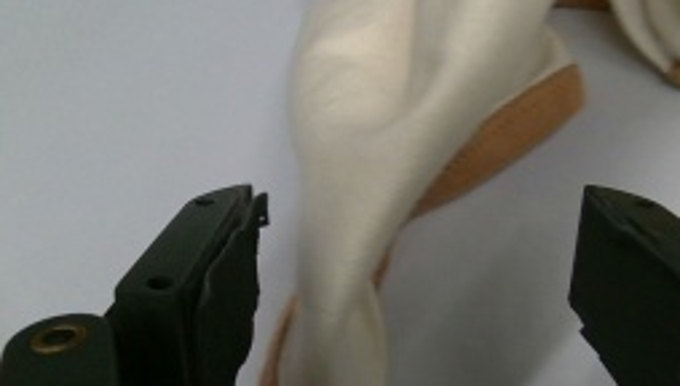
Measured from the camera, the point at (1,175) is 19 cm away.
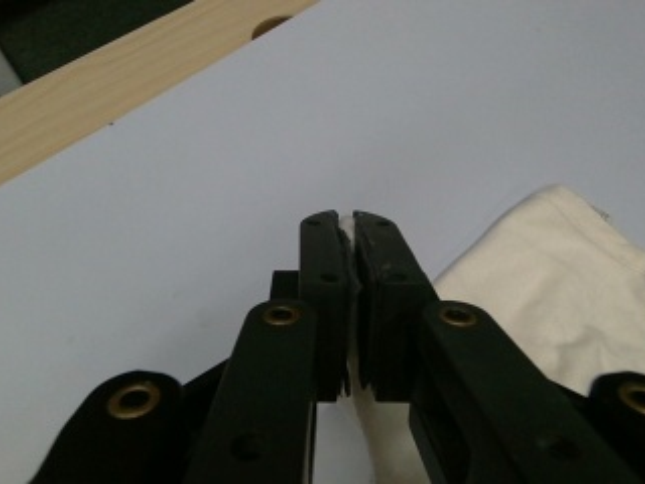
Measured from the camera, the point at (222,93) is 28 cm away.
